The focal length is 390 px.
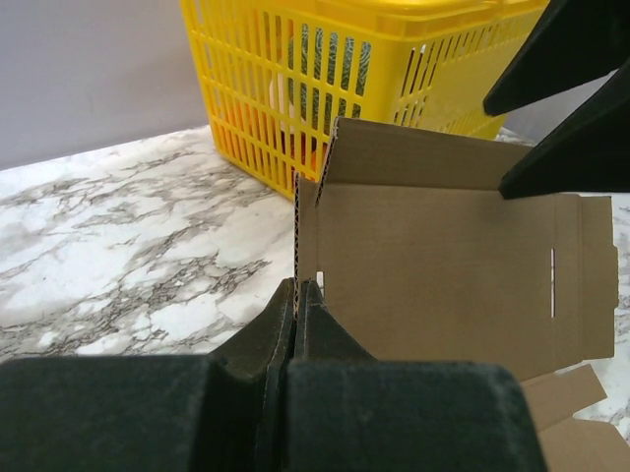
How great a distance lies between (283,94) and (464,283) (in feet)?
0.853

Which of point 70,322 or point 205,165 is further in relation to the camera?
point 205,165

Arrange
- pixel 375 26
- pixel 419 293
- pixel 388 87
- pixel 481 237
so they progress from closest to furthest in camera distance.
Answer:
pixel 419 293 → pixel 481 237 → pixel 375 26 → pixel 388 87

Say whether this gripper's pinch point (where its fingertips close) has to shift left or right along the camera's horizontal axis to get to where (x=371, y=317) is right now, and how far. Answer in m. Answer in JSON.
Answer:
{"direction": "right", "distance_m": 0.032}

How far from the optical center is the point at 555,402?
0.879 feet

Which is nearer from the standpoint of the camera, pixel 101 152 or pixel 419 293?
pixel 419 293

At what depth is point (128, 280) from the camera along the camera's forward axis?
365 millimetres

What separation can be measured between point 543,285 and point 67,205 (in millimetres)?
487

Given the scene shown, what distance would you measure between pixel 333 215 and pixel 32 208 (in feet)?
1.382

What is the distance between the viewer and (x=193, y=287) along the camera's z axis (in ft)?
1.199

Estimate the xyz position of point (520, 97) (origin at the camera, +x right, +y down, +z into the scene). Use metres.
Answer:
(0.120, -0.085, 0.226)

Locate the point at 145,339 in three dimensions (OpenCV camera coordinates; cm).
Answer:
(-14.4, 8.3, 31.9)

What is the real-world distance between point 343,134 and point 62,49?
0.479 metres

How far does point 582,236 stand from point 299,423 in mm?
321

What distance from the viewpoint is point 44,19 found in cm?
43.9

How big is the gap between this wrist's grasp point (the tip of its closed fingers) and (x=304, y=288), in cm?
1.6

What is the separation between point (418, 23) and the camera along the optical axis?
0.825 ft

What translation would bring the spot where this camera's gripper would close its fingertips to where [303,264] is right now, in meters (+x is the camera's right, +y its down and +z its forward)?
(0.000, -0.009, 0.018)

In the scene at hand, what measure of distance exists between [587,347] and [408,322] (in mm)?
186

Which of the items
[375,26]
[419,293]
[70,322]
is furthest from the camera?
[70,322]

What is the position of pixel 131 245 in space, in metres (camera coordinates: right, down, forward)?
(-0.195, 0.005, 0.401)

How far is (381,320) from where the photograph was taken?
0.622 ft

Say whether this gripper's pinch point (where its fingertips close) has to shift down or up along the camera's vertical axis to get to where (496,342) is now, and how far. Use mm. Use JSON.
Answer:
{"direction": "down", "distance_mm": 44}

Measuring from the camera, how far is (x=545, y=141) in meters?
0.177

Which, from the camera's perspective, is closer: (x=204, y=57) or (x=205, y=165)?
(x=204, y=57)

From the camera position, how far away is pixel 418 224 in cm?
20.1

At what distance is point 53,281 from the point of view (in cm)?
35.7
